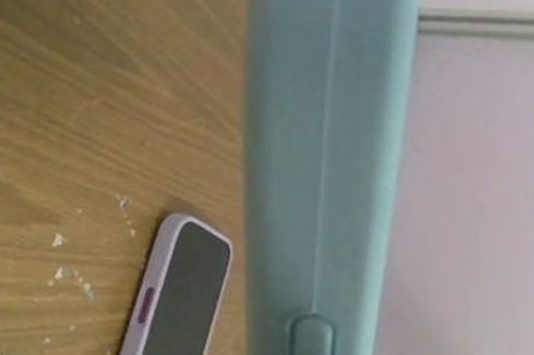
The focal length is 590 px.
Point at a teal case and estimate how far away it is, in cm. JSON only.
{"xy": [333, 12], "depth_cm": 4.1}
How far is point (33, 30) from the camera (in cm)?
22.1
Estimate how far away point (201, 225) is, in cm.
33.4
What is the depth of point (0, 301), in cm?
22.7
